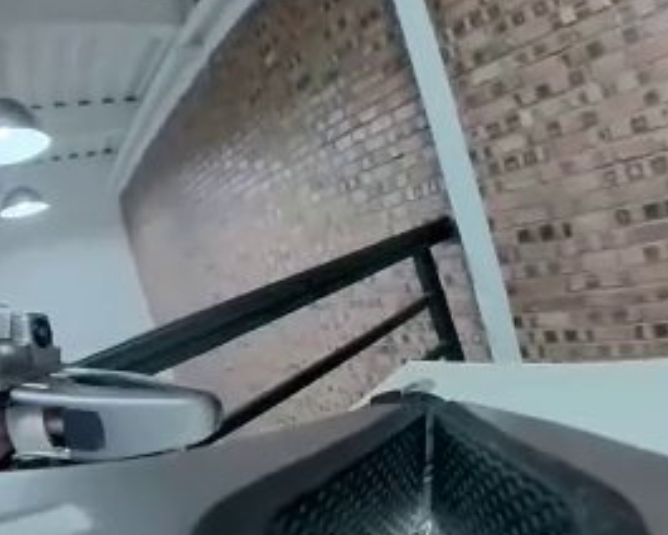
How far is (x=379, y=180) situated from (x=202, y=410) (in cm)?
136.9

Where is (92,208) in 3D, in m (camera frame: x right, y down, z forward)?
(-3.375, -0.728, 5.084)

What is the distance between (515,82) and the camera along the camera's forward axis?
95.4cm

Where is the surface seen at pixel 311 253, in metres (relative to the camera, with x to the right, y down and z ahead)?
(-0.118, -0.070, 1.999)

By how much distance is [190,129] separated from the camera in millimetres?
2804

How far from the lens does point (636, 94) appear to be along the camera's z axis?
707 millimetres

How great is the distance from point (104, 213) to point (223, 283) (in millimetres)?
3292

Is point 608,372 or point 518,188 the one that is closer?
point 608,372

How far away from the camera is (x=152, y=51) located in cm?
303.1

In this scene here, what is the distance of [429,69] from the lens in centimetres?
100.7

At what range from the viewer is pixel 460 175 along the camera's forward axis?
3.432 feet

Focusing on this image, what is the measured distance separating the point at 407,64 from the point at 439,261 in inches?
28.82

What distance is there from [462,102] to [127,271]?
17.832 ft

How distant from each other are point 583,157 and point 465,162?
1.140 ft

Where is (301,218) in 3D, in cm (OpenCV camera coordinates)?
(-17.2, -25.0, 198.1)

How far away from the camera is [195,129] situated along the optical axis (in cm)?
274.0

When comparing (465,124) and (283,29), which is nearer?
(465,124)

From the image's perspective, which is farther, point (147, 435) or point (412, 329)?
point (412, 329)

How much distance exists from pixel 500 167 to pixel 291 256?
1.338m

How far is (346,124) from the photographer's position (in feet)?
5.047

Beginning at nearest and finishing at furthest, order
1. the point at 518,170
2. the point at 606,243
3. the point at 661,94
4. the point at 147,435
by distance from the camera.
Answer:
the point at 147,435, the point at 661,94, the point at 606,243, the point at 518,170

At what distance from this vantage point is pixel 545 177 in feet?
3.218

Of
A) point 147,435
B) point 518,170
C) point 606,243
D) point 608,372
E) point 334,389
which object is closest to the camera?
point 147,435
